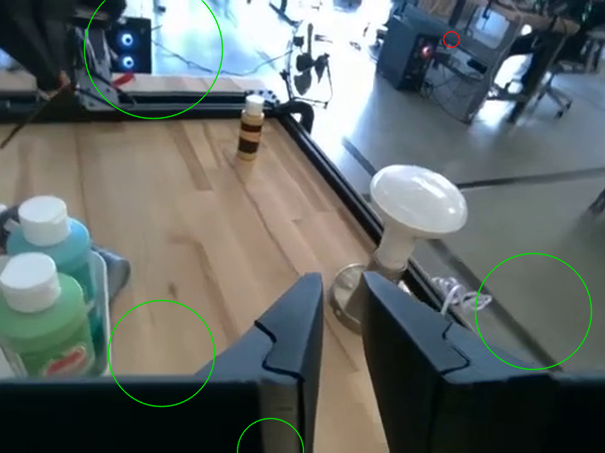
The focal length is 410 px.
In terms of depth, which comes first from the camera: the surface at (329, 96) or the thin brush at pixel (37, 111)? The thin brush at pixel (37, 111).
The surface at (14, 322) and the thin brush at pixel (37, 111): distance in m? 0.50 m.
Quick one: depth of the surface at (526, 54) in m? 3.18 m.
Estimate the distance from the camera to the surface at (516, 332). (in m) 1.68 m.
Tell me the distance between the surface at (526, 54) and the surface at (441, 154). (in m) 1.26 m.
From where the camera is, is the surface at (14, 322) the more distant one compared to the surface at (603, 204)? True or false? False.
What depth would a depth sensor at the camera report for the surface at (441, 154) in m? 2.78 m.
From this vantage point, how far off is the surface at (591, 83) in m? 4.88 m.
